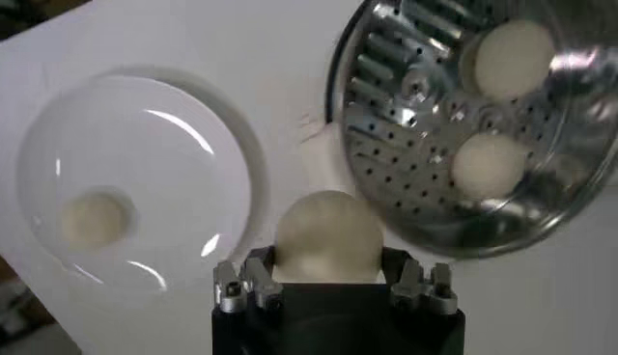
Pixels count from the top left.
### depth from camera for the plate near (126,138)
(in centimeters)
It's roughly 44.6 cm from the lens.

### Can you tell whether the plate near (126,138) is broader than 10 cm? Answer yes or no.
yes

